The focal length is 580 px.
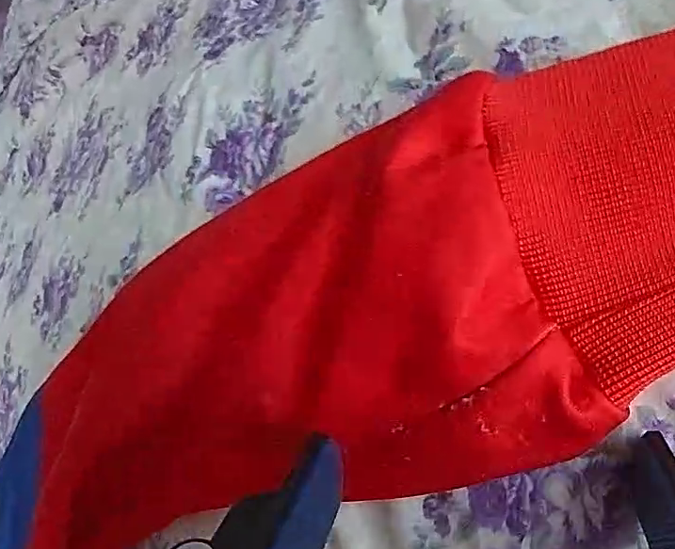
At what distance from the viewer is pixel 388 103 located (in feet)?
0.573

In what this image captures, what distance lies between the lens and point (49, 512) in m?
0.181

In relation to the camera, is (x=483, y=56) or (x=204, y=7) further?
(x=204, y=7)

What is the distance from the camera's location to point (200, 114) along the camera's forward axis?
24.4 cm

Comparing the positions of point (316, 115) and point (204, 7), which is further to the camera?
point (204, 7)

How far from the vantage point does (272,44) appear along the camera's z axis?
0.229m

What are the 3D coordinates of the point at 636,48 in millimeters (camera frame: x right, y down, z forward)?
(64, -52, 110)

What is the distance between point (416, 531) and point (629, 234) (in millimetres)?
86

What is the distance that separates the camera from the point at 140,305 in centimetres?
18.0

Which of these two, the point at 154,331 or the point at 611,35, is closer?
the point at 611,35

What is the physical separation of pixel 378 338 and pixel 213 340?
0.170 feet

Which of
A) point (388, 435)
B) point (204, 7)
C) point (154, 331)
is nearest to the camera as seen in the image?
point (388, 435)

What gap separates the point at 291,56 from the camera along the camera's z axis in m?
0.217

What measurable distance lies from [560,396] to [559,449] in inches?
0.47

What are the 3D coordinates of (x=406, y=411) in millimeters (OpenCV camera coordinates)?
(14, 29, 119)

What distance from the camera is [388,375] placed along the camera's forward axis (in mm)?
120

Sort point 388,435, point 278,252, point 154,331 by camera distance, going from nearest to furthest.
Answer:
1. point 388,435
2. point 278,252
3. point 154,331

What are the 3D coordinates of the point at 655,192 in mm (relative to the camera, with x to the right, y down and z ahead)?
(60, -16, 98)

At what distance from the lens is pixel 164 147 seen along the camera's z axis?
10.08 inches

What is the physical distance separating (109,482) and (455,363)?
0.125m

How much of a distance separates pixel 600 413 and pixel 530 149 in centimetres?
5.5

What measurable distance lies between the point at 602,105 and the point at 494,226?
0.036 meters

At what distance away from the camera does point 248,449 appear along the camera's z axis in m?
0.143
